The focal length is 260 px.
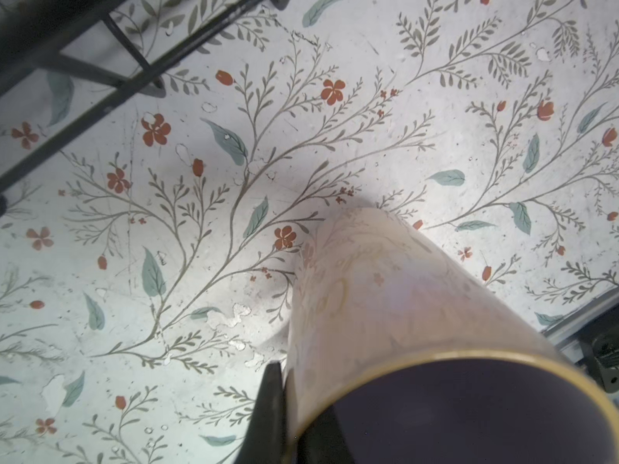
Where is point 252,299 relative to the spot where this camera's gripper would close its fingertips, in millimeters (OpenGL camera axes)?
(-35, 7, -80)

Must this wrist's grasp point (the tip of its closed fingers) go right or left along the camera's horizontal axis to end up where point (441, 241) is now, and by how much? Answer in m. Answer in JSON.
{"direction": "right", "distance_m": 0.096}

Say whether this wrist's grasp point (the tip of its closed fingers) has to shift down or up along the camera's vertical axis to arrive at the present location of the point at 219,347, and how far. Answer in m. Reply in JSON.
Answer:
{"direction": "down", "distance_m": 0.026}

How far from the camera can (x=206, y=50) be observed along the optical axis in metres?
0.14

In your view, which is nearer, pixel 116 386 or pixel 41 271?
pixel 41 271

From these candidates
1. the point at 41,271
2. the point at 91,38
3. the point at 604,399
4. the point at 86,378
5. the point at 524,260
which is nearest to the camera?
the point at 604,399

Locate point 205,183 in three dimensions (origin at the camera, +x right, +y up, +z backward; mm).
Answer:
(-63, 27, -154)

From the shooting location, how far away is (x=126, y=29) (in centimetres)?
12.9

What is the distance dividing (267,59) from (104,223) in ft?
0.43

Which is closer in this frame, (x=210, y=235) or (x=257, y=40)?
(x=257, y=40)

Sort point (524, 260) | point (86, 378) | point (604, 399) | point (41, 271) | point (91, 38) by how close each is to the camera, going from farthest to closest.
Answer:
point (524, 260), point (86, 378), point (41, 271), point (91, 38), point (604, 399)

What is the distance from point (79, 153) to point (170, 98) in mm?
58

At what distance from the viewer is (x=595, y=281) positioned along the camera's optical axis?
0.701 feet

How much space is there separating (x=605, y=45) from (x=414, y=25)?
0.414ft

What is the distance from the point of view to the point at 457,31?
154 millimetres

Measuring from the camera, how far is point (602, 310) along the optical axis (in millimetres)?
221

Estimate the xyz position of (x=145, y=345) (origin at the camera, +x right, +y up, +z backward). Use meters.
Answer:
(-0.112, -0.072, -0.173)

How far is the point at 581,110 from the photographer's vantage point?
17.8 cm

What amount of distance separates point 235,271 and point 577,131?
245 millimetres

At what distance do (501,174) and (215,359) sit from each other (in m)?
0.23

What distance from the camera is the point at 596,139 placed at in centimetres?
18.4

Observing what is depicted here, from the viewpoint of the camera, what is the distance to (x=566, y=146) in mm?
183

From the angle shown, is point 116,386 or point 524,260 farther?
point 524,260

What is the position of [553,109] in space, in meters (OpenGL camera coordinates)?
(0.157, 0.075, -0.175)

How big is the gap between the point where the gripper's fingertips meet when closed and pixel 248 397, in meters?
0.13

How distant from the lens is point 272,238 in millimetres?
168

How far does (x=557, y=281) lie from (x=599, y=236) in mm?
42
